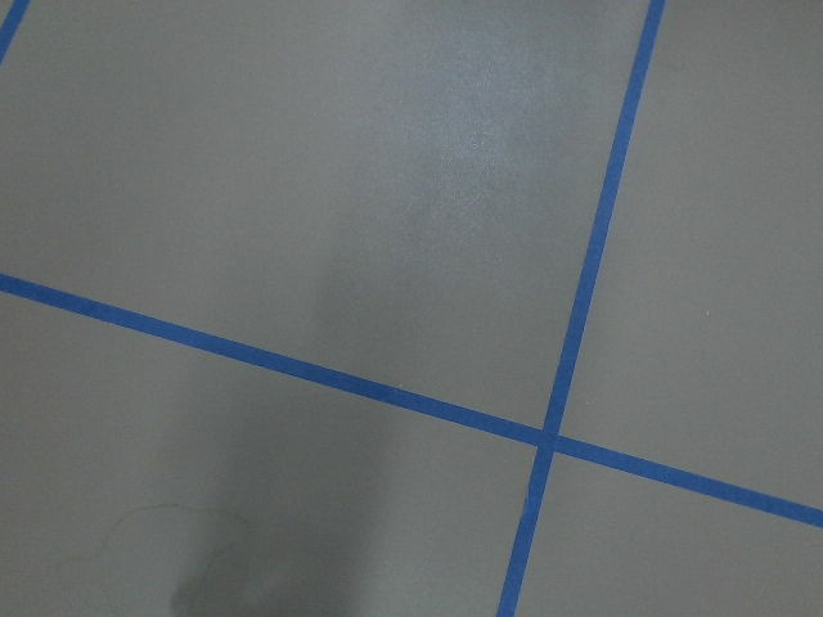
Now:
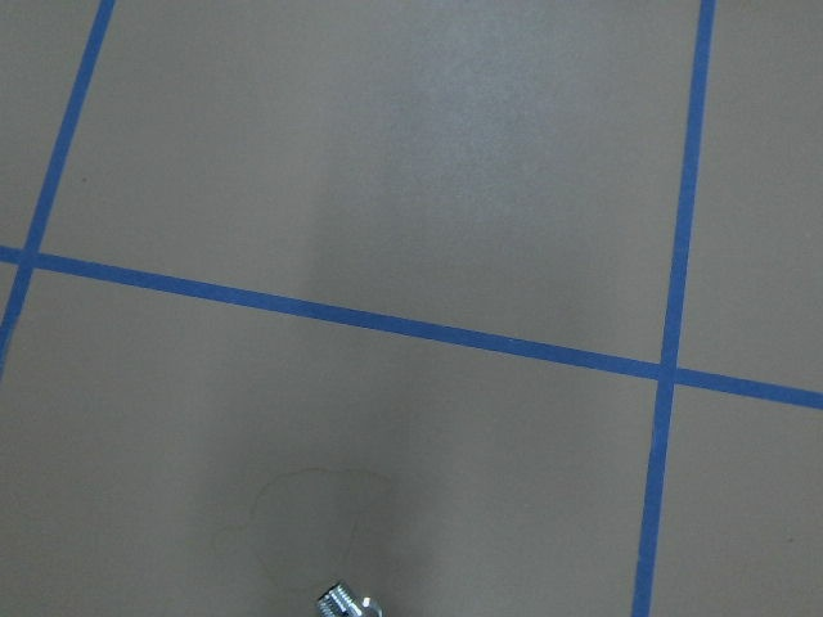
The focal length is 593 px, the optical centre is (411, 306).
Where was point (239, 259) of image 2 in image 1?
[125, 277]
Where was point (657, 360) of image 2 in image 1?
[540, 426]
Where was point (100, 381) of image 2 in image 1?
out of view
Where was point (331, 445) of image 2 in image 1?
[195, 481]
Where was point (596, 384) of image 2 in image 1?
[474, 445]
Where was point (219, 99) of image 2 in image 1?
[125, 108]
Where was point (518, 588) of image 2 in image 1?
out of view
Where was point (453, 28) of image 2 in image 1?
[376, 63]
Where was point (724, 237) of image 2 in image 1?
[622, 307]
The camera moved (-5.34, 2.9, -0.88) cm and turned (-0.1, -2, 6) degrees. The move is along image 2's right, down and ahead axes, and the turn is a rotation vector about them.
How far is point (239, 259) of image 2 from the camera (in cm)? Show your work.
In image 1: (125, 277)
Lens distortion: small
Without the rotation = (125, 277) rotated by (0.1, 2, -6) degrees = (149, 305)
Disparity in x = 149 - 239 = -90 px
Pixels from centre = 149 - 411 = -262 px
Depth = (focal length × move right - pixels from centre × move ahead) / disparity = (593 × (-5.34) - (-262) × (-0.88)) / (-90) = (-3166.62 - 230.56) / (-90) = -3397.18 / (-90) = 37.7 cm
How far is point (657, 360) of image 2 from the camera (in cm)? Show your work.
In image 1: (540, 426)
Lens distortion: small
Without the rotation = (540, 426) rotated by (0.1, 2, -6) degrees = (574, 411)
Disparity in x = 574 - 657 = -83 px
Pixels from centre = 574 - 411 = 163 px
Depth = (focal length × move right - pixels from centre × move ahead) / disparity = (593 × (-5.34) - 163 × (-0.88)) / (-83) = (-3166.62 - (-143.44)) / (-83) = -3023.18 / (-83) = 36.4 cm
